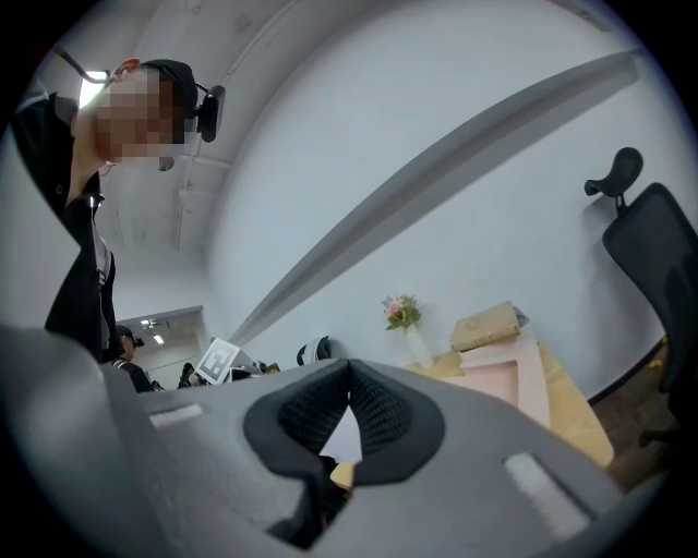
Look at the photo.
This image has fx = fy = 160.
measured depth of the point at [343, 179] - 70.8 centimeters.
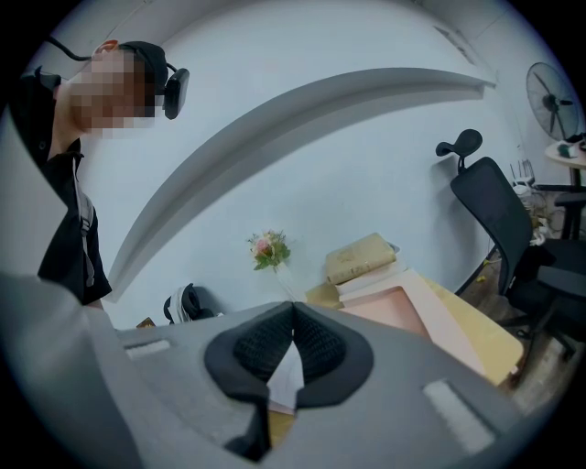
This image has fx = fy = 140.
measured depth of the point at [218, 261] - 66.4 centimeters.
